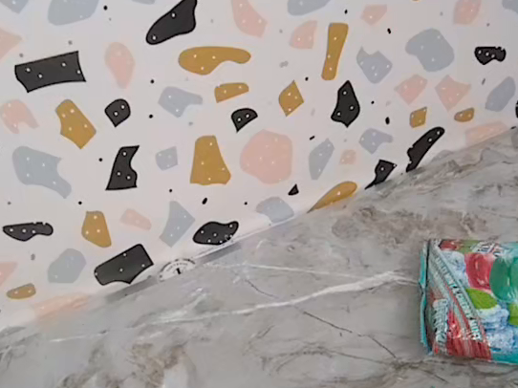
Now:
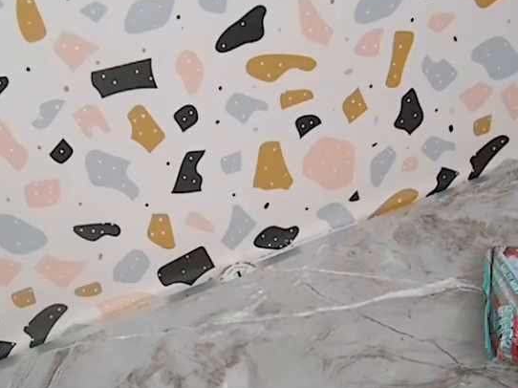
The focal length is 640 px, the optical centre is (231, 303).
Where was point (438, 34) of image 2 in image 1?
[372, 26]
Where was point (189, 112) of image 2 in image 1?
[121, 106]
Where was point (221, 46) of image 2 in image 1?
[151, 38]
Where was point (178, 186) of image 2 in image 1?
[112, 183]
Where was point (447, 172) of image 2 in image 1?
[385, 164]
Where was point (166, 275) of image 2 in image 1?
[103, 274]
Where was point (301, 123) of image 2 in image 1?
[237, 117]
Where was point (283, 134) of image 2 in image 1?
[219, 128]
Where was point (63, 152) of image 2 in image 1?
out of view
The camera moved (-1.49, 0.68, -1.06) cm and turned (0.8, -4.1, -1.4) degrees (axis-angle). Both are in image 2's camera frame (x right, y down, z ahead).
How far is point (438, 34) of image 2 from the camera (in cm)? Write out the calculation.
Same point in image 1: (372, 26)
Lens distortion: small, but non-square pixels can throw off triangulation
Depth ~ 60.7 cm
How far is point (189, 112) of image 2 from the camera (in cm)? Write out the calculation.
Same point in image 1: (121, 106)
Lens distortion: small, but non-square pixels can throw off triangulation
Depth ~ 57.3 cm
